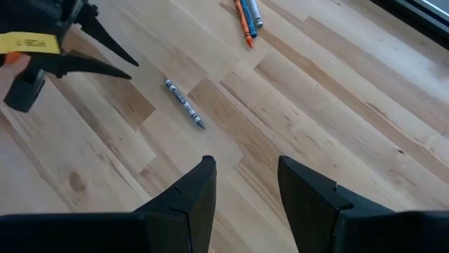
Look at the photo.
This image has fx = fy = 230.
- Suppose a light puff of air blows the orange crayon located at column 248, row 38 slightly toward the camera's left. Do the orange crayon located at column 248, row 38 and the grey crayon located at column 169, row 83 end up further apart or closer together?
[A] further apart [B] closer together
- B
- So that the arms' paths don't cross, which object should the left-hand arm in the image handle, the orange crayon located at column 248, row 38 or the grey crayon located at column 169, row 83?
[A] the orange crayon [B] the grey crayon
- B
